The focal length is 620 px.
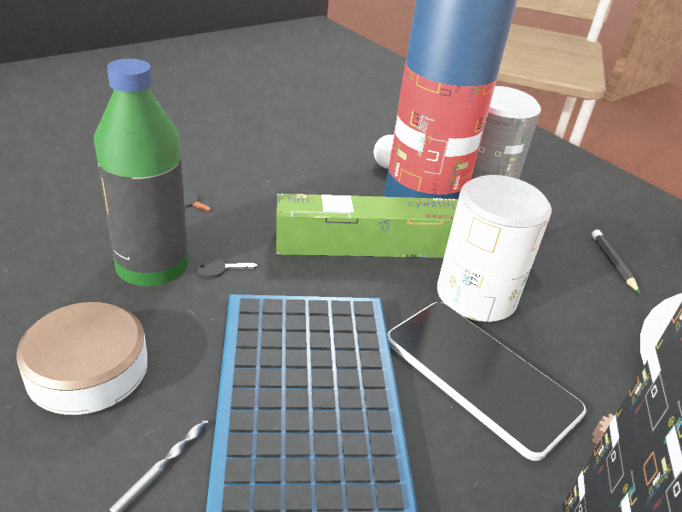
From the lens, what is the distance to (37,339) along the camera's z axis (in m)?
0.437

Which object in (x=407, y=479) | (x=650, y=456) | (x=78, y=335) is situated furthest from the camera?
(x=78, y=335)

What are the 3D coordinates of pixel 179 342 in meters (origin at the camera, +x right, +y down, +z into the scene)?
(-0.128, 0.069, 0.494)

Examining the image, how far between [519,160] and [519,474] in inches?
14.15

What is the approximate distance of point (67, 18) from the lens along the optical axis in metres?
0.891

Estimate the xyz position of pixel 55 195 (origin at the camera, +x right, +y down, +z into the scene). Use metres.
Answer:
(-0.291, -0.061, 0.634)

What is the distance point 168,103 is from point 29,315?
40.5cm

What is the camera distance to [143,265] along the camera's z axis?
0.527 m

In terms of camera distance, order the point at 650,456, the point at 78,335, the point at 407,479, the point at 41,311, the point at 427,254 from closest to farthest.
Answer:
1. the point at 650,456
2. the point at 407,479
3. the point at 78,335
4. the point at 41,311
5. the point at 427,254

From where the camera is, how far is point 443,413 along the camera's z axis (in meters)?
0.464

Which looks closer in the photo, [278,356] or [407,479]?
[407,479]

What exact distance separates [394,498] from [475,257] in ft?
0.675

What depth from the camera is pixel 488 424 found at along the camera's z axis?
455 mm

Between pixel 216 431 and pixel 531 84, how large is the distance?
1371 mm

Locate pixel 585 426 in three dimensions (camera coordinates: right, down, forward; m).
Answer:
(0.184, 0.128, 0.467)

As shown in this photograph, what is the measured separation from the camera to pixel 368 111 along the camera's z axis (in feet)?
2.823

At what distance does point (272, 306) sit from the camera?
51.2 cm

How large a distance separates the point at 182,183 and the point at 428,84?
9.38 inches

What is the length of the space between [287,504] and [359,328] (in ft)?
0.530

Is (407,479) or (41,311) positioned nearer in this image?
(407,479)

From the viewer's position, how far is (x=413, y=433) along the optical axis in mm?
447

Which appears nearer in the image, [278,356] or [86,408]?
[86,408]

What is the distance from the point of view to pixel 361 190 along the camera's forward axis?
0.697 meters
